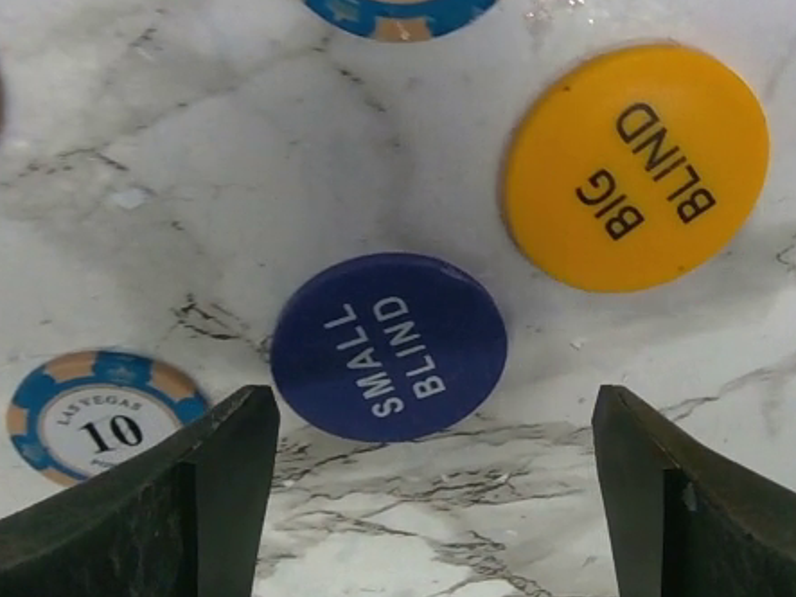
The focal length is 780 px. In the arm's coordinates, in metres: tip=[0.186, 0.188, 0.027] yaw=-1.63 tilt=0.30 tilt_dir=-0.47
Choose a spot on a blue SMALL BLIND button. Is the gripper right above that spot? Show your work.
Blue SMALL BLIND button: pixel (390, 346)
Going straight down, the gripper lands at: (432, 360)
Gap right in the picture ~ -0.008 m
Gap up in the picture ~ 0.005 m
Picture right, in the arm's axes = (cos(yaw), sin(yaw)) = (cos(-1.63), sin(-1.63)) = (-0.059, -0.998)
Picture up, in the arm's axes = (-sin(yaw), cos(yaw)) = (0.998, -0.059)
Move = gap right * picture right + gap up * picture up = -0.008 * (-0.059, -0.998) + 0.005 * (0.998, -0.059) = (0.005, 0.008) m
Target = tip + move = (0.186, 0.188) + (0.005, 0.008) = (0.191, 0.196) m
Length of the move = sqrt(0.005**2 + 0.008**2) = 0.009 m
Lined up (within 0.02 m)? 0.009 < 0.02, so yes
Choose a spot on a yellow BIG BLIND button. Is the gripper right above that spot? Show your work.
Yellow BIG BLIND button: pixel (635, 166)
Going straight down, the gripper lands at: (432, 360)
Gap right in the picture ~ 0.038 m
Gap up in the picture ~ 0.041 m
Picture right, in the arm's axes = (cos(yaw), sin(yaw)) = (cos(-1.63), sin(-1.63)) = (-0.059, -0.998)
Picture up, in the arm's axes = (-sin(yaw), cos(yaw)) = (0.998, -0.059)
Move = gap right * picture right + gap up * picture up = 0.038 * (-0.059, -0.998) + 0.041 * (0.998, -0.059) = (0.039, -0.040) m
Target = tip + move = (0.186, 0.188) + (0.039, -0.040) = (0.225, 0.148) m
Length of the move = sqrt(0.039**2 + (-0.040)**2) = 0.056 m
Lined up (within 0.02 m)? 0.056 >= 0.02, so no
